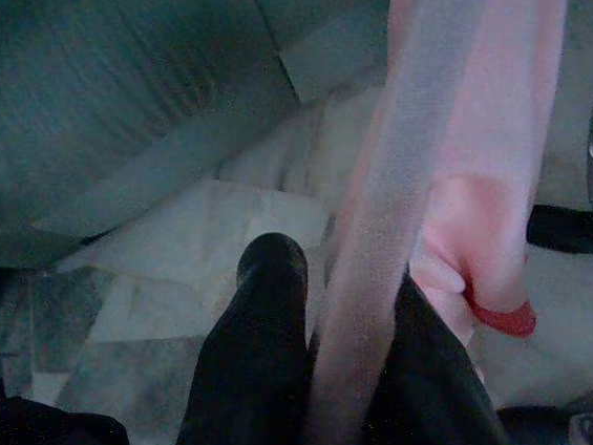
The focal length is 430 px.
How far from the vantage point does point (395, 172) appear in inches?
2.42

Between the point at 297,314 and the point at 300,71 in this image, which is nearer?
the point at 297,314

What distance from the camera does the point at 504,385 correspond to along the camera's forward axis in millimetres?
621

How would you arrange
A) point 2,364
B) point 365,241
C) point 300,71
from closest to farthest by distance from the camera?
1. point 365,241
2. point 300,71
3. point 2,364

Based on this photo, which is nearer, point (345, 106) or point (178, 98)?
point (178, 98)

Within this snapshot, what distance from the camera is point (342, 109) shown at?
2.804ft

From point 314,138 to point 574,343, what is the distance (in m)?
0.564

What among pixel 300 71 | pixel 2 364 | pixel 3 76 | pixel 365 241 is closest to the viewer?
pixel 365 241

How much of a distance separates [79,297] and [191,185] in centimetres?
34.9

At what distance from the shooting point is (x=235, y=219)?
33.49 inches

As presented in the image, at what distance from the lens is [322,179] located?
0.820 m

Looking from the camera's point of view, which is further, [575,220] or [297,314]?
[575,220]

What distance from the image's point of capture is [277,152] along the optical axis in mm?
868

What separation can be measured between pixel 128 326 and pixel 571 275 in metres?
0.805

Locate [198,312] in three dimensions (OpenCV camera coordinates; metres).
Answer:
(-0.193, 0.176, 0.817)

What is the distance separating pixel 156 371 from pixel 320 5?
70.0cm

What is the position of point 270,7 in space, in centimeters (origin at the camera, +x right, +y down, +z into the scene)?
(-3.4, -27.6, 54.3)

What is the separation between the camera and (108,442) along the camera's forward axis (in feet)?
1.273

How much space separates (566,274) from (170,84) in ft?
2.111

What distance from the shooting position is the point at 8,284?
0.944 m

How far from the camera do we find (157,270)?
0.869 m

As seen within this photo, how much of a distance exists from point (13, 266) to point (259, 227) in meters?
0.519

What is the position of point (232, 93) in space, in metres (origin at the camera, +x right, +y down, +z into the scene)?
(-0.099, -0.197, 0.647)
